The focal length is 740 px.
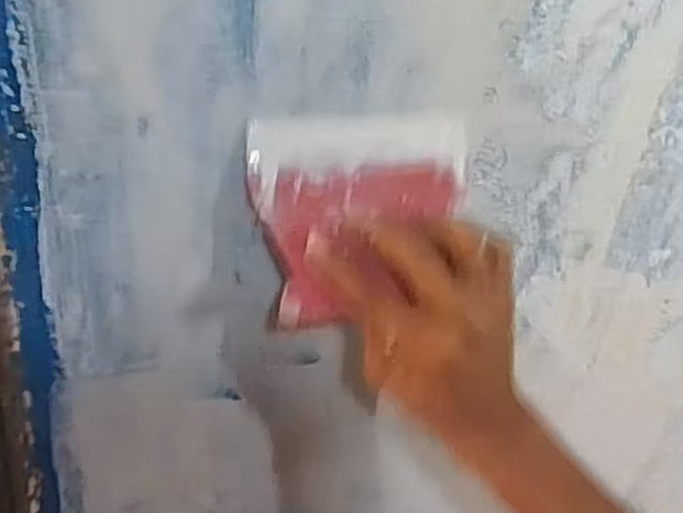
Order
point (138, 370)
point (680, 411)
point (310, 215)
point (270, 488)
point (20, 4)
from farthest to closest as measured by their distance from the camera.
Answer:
1. point (680, 411)
2. point (270, 488)
3. point (138, 370)
4. point (310, 215)
5. point (20, 4)

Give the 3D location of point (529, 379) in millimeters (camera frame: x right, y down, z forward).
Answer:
(134, 88, 519)

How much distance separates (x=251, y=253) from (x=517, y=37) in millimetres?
196

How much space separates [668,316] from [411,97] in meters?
0.284

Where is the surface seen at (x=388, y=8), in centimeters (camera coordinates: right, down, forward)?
(2.5, -13.1, 38.6)

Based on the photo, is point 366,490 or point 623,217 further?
point 366,490

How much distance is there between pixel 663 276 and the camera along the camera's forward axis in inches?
20.68

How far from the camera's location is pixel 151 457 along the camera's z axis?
1.578ft

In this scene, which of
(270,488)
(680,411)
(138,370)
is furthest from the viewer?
(680,411)

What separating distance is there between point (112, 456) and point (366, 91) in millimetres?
278

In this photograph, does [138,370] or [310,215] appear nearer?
[310,215]

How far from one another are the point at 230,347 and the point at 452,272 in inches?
6.17

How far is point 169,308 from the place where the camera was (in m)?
0.438

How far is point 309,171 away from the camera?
401mm

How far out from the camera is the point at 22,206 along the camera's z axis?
0.389 meters

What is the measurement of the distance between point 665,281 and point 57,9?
1.418ft

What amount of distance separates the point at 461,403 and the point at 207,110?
0.663 feet

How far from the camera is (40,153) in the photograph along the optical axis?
380 mm

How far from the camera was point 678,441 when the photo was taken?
612 mm

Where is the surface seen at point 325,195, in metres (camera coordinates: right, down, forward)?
(-0.009, -0.033, 0.402)

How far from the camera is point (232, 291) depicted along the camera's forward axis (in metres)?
0.440

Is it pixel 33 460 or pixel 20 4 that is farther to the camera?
pixel 33 460

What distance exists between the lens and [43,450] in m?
0.460
